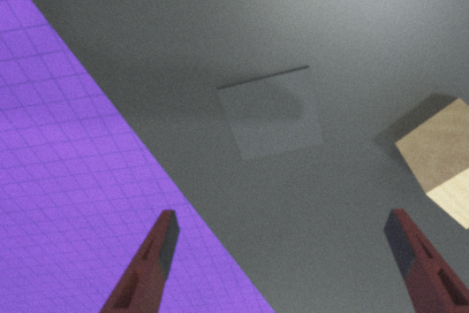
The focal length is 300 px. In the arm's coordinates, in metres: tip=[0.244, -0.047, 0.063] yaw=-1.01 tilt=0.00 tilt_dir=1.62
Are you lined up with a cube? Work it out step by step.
Cube: pixel (467, 164)
Going straight down, the gripper lands at: (275, 118)
Error right in the image ~ 0.100 m
Error up in the image ~ -0.003 m
Image right, in the arm's axes = (cos(yaw), sin(yaw)) = (cos(-1.01), sin(-1.01)) = (0.532, -0.847)
Image up, in the arm's axes = (-sin(yaw), cos(yaw)) = (0.847, 0.532)
Move = error right * image right + error up * image up = 0.100 * (0.532, -0.847) + (-0.003) * (0.847, 0.532) = (0.051, -0.086) m
Target = tip + move = (0.244, -0.047) + (0.051, -0.086) = (0.295, -0.133) m
Length of the move = sqrt(0.051**2 + (-0.086)**2) = 0.100 m
Lined up (within 0.02 m)? 0.100 >= 0.02, so no
